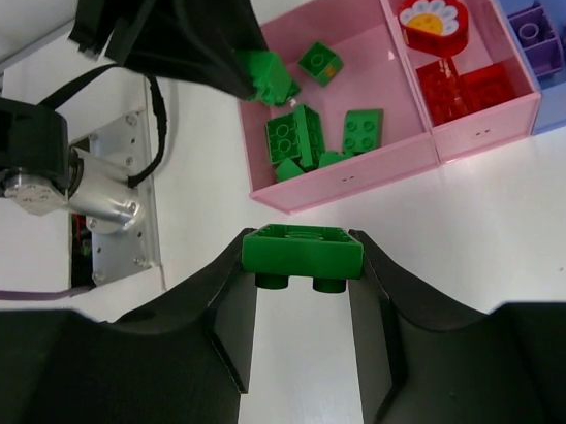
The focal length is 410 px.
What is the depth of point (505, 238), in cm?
31.6
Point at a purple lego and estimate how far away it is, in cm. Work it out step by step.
Location: (531, 24)
Edges: (524, 9), (555, 72)
Apparent size = sqrt((555 - 524)^2 + (72 - 9)^2) = 70 px
Real size ≈ 5.5 cm
Distance = focal length * real size / apparent size = 410 * 5.5 / 70 = 32.2 cm
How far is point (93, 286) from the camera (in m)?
0.457
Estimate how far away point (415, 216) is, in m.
0.347
